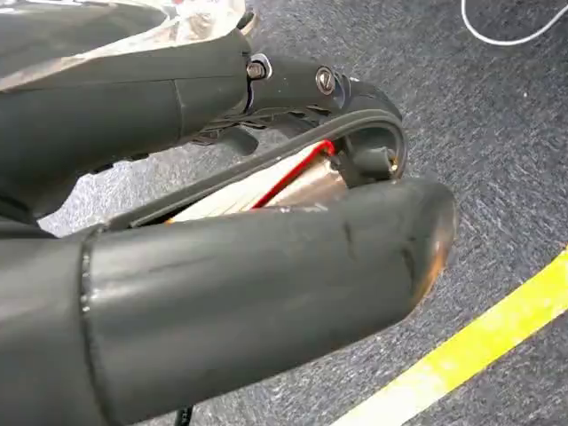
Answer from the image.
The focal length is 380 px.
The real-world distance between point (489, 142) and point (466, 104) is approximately 107 mm.
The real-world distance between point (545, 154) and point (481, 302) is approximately 265 mm.
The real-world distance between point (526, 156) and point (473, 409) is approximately 405 mm.
